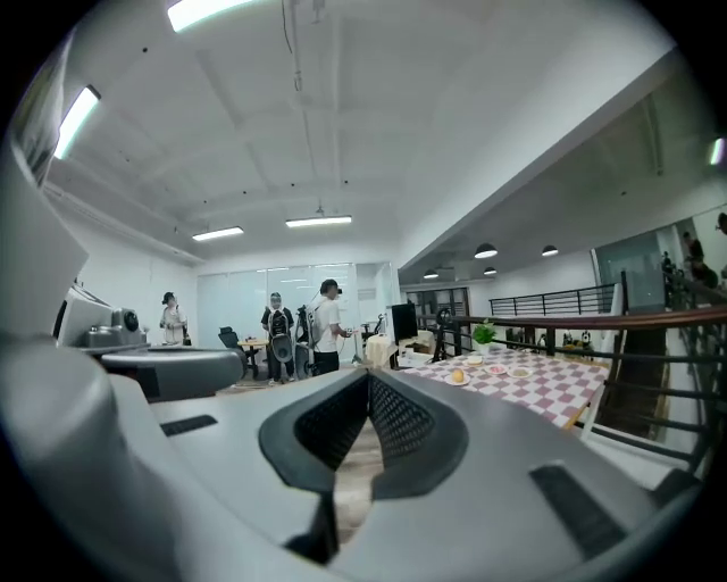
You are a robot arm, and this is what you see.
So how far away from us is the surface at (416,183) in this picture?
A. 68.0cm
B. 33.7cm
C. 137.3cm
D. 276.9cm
D
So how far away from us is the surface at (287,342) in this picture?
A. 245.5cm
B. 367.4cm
A
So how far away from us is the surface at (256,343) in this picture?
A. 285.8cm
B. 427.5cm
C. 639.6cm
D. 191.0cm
A
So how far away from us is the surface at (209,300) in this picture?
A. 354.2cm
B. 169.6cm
A
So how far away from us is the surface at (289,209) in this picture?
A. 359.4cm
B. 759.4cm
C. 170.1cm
A
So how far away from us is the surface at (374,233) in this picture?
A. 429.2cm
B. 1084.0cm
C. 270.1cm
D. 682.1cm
A
